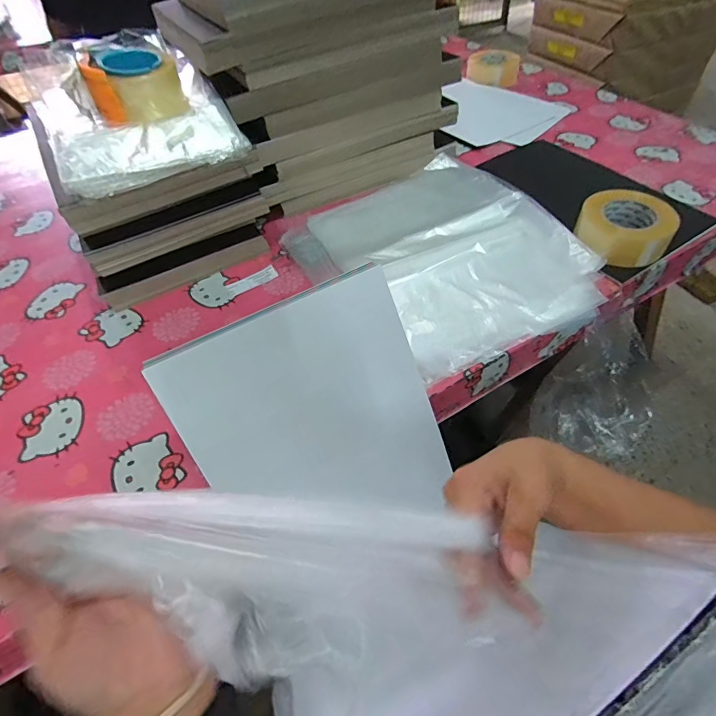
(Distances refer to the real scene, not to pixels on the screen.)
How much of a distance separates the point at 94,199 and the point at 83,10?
1374mm

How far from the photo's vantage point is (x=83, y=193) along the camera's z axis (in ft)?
1.626

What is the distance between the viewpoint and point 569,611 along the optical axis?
0.268 meters

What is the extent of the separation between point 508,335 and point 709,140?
0.721m

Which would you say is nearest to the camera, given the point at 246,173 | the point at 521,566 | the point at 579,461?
the point at 521,566

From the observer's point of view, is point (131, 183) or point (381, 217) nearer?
point (131, 183)

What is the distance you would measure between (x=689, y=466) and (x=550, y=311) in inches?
41.31

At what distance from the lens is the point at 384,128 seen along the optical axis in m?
0.746

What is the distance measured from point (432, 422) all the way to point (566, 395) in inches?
21.45

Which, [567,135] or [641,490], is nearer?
[641,490]

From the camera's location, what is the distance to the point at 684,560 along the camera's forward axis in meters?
0.239

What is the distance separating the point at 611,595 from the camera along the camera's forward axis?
0.260m

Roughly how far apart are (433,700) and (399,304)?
0.445 metres

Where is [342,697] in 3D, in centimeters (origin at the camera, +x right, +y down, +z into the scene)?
(-1.0, 23.8, 29.7)

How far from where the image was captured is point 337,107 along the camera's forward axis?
27.25 inches

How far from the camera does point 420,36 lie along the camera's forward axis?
0.642 meters

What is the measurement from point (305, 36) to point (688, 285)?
175.6cm

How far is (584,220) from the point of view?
0.607 meters

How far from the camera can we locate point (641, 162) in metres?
0.774

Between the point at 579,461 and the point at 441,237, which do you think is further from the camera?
the point at 441,237

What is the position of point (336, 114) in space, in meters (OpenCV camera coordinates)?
(-0.036, -0.424, 0.698)

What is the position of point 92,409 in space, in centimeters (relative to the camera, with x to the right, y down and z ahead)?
(-33.5, 6.3, 53.8)

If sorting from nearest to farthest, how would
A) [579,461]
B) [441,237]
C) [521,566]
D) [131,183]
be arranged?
[521,566], [579,461], [131,183], [441,237]
